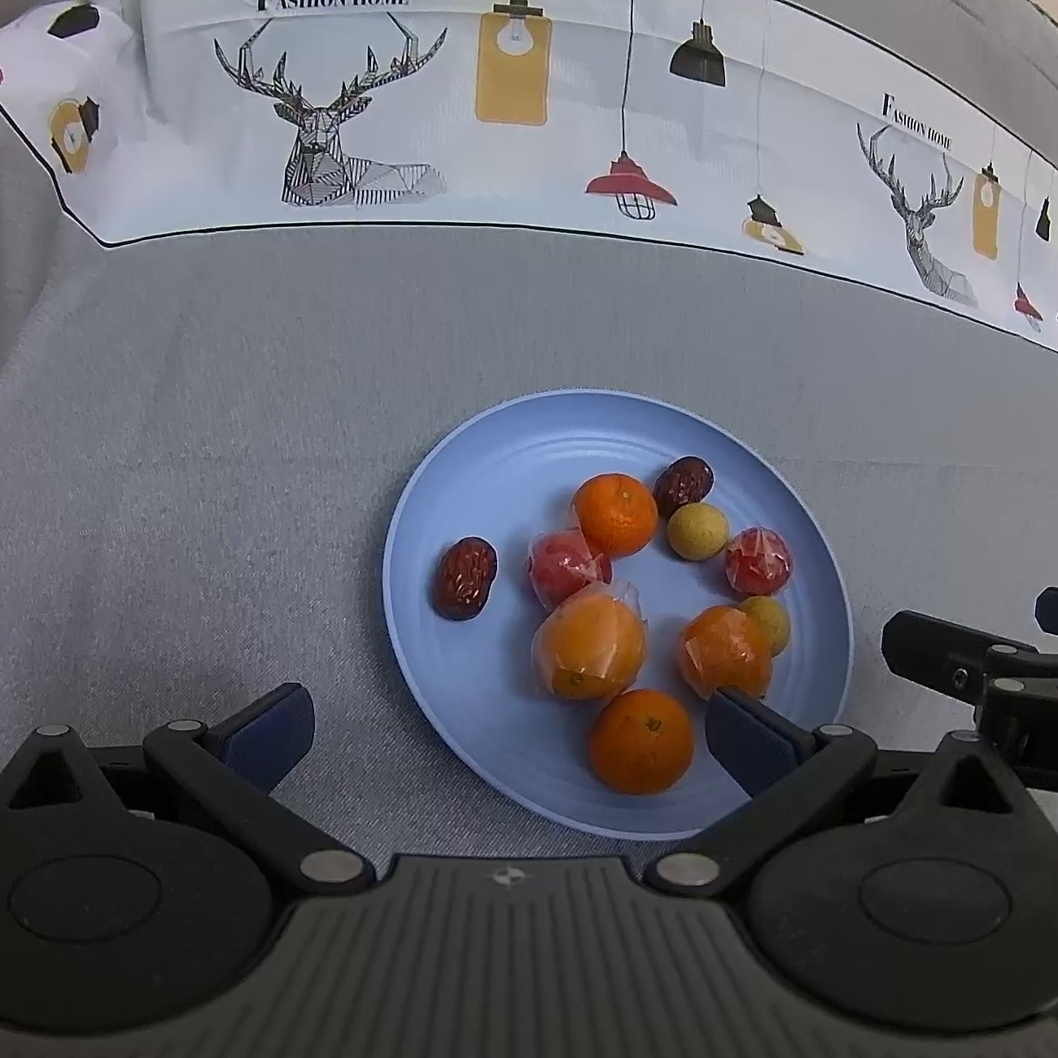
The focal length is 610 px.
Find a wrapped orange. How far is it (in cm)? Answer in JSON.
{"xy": [591, 646], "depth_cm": 20.3}
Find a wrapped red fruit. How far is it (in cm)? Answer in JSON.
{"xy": [561, 565], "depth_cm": 22.8}
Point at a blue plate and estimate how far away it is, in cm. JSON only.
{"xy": [449, 455], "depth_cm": 24.9}
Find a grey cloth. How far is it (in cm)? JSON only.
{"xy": [205, 455], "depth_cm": 25.4}
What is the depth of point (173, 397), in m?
0.268
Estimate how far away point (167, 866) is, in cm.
5.3
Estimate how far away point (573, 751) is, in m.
0.212
